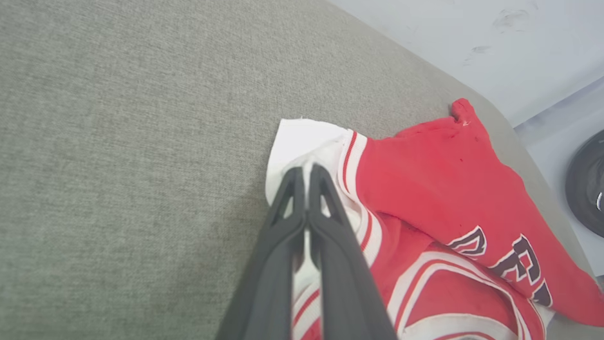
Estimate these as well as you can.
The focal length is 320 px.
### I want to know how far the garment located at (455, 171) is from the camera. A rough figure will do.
12 in

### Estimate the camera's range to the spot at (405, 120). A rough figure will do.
13 in

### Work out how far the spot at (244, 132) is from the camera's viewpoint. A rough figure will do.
8 in

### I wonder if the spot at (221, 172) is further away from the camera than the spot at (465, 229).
No

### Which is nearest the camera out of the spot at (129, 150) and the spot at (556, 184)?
The spot at (129, 150)

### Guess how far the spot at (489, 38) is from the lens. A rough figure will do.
29 in

